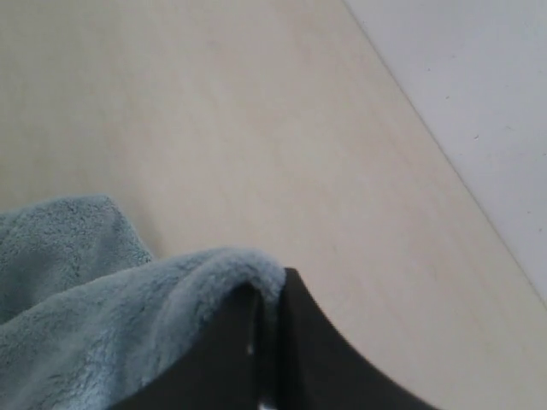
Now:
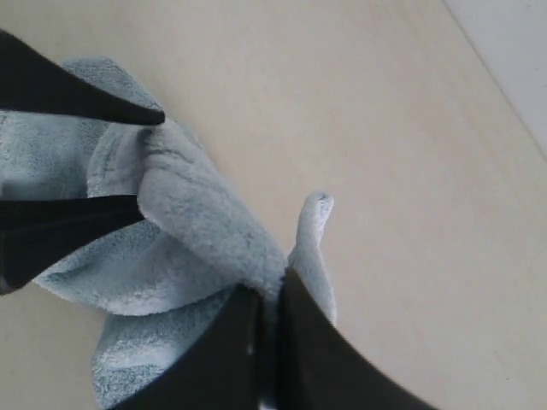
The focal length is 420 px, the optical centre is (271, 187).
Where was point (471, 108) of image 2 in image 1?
[467, 242]
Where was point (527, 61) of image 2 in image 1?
[521, 202]
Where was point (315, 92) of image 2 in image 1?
[318, 222]
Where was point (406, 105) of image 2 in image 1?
[407, 238]
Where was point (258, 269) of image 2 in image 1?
moved
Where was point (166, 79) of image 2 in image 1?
[163, 204]
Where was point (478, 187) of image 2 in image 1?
[482, 328]
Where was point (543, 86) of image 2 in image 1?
[537, 228]
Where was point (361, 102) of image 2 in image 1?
[363, 233]
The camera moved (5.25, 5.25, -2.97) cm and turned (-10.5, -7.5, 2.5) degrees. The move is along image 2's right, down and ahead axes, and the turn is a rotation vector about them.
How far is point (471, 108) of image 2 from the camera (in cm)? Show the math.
In image 1: (467, 242)
Lens distortion: small
Corrected for the turn = (467, 242) rotated by (10.5, 7.5, -2.5) degrees = (538, 155)
Shift in x = 538 - 471 = 67 px
Pixels from centre = 538 - 271 = 267 px
Depth = (focal length × move right - pixels from centre × move ahead) / shift = (420 × 5.25 - 267 × (-2.97)) / 67 = (2205 - (-792.99)) / 67 = 2997.99 / 67 = 44.7 cm
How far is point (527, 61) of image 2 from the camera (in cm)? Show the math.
In image 1: (521, 202)
Lens distortion: small
Corrected for the turn = (521, 202) rotated by (10.5, 7.5, -2.5) degrees = (605, 109)
Shift in x = 605 - 527 = 78 px
Pixels from centre = 605 - 271 = 334 px
Depth = (focal length × move right - pixels from centre × move ahead) / shift = (420 × 5.25 - 334 × (-2.97)) / 78 = (2205 - (-991.98)) / 78 = 3196.98 / 78 = 41.0 cm
